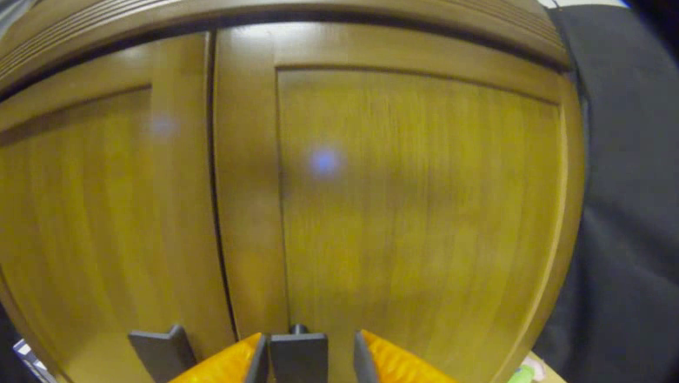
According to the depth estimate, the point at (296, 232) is 12.5 cm from the camera.
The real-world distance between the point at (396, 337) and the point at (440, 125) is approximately 14.0 cm.
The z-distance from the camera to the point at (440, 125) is 13.1 cm.
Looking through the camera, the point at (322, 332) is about 13.8 cm away.
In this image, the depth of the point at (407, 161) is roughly 13.0 cm.
